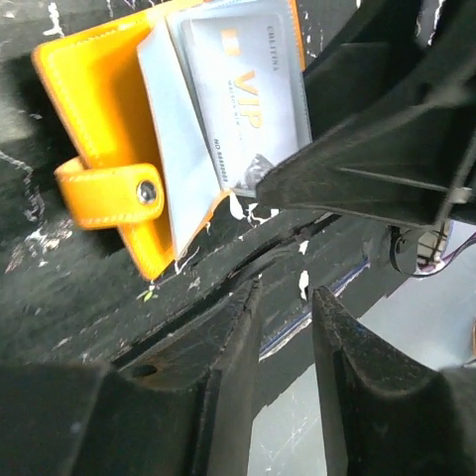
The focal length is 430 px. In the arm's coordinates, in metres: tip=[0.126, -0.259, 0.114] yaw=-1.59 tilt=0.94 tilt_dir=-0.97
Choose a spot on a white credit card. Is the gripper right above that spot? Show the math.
White credit card: at (236, 45)
Spot straight below the gripper: (164, 238)
Offset right in the picture ≈ 0.055 m
Offset up in the picture ≈ 0.082 m
Picture right, in the arm's axes = (cos(yaw), sin(yaw)) = (cos(-1.59), sin(-1.59)) = (-0.019, -1.000)
Picture up, in the arm's axes = (-sin(yaw), cos(yaw)) = (1.000, -0.019)
Move = offset right × picture right + offset up × picture up = 0.055 × (-0.019, -1.000) + 0.082 × (1.000, -0.019) = (0.081, -0.057) m
New position = tip + move = (0.126, -0.259) + (0.081, -0.057) = (0.207, -0.316) m
Distance to move = √(0.081² + (-0.057)²) = 0.099 m
Lined up (within 0.02 m)? 0.099 ≥ 0.02, so no
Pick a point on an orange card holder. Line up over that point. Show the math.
Orange card holder: at (84, 63)
Spot straight below the gripper: (164, 238)
Offset right in the picture ≈ -0.021 m
Offset up in the picture ≈ 0.074 m
Picture right, in the arm's axes = (cos(yaw), sin(yaw)) = (cos(-1.59), sin(-1.59)) = (-0.019, -1.000)
Picture up, in the arm's axes = (-sin(yaw), cos(yaw)) = (1.000, -0.019)
Move = offset right × picture right + offset up × picture up = -0.021 × (-0.019, -1.000) + 0.074 × (1.000, -0.019) = (0.074, 0.020) m
New position = tip + move = (0.126, -0.259) + (0.074, 0.020) = (0.200, -0.239) m
Distance to move = √(0.074² + 0.020²) = 0.077 m
Already lined up (within 0.02 m)? 0.077 ≥ 0.02, so no
